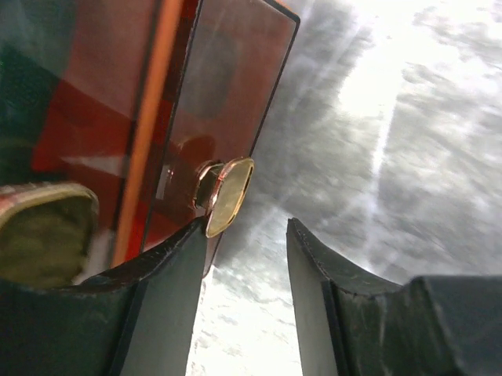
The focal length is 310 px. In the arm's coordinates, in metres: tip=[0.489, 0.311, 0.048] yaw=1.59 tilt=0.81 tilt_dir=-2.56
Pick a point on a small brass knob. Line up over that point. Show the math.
Small brass knob: at (228, 195)
Going straight down, the gripper lands at: (274, 209)
Gap right in the picture: about -0.002 m
Gap up in the picture: about 0.017 m
Picture right, in the arm's axes = (cos(yaw), sin(yaw)) = (cos(1.59), sin(1.59)) = (-0.019, 1.000)
Picture up, in the arm's axes = (-sin(yaw), cos(yaw)) = (-1.000, -0.019)
Move = gap right * picture right + gap up * picture up = -0.002 * (-0.019, 1.000) + 0.017 * (-1.000, -0.019) = (-0.017, -0.002) m
New position = tip + move = (0.489, 0.311) + (-0.017, -0.002) = (0.472, 0.309) m
Length of the move = sqrt((-0.017)^2 + (-0.002)^2) = 0.017 m
Lined up before moving (within 0.02 m)? 0.017 < 0.02, so yes
